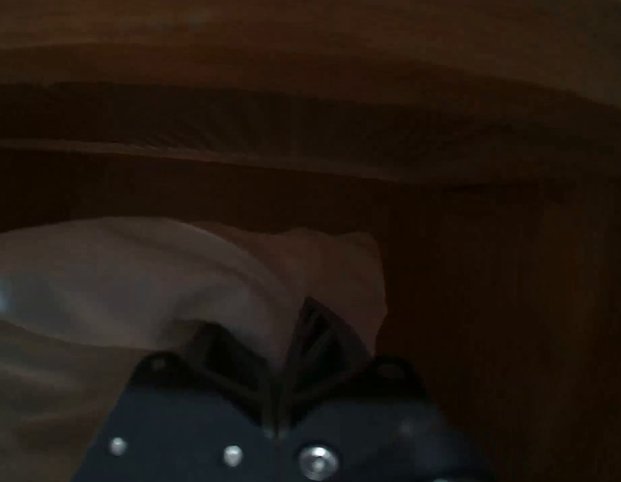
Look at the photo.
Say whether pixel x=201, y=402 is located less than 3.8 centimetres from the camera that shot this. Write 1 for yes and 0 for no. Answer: 0
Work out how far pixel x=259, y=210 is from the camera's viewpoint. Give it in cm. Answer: Roughly 32.3 centimetres
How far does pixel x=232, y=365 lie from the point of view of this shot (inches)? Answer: Roughly 3.6 inches
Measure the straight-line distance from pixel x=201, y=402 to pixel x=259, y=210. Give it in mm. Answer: Roughly 265 millimetres
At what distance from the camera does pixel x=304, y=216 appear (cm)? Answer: Roughly 33.1 centimetres
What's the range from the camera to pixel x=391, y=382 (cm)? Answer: Roughly 7.7 centimetres
